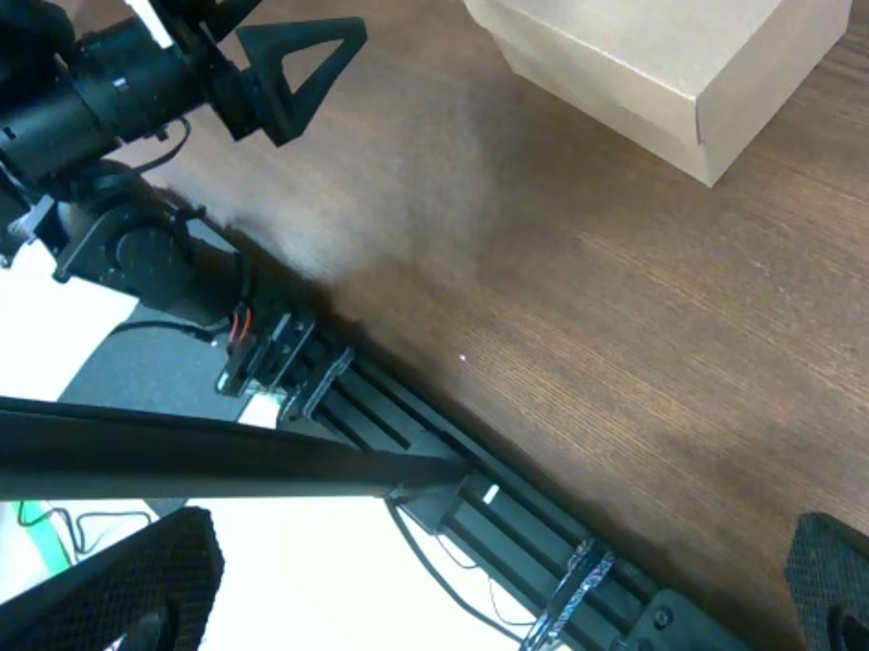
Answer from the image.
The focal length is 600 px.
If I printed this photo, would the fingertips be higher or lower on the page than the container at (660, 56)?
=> The fingertips are lower in the photo.
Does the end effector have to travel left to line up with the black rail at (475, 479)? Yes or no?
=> yes
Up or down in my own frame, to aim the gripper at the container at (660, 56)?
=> It's up in the gripper's frame.
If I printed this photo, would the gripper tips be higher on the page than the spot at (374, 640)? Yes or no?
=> Yes.
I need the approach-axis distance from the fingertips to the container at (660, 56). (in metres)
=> 0.270 metres along the approach axis.
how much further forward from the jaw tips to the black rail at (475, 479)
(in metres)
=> 0.232 metres along the approach axis.
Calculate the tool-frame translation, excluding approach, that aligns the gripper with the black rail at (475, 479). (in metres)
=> It's 0.021 metres left and 0.180 metres down.
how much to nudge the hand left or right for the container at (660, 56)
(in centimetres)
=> Estimate: 7.9 centimetres right.
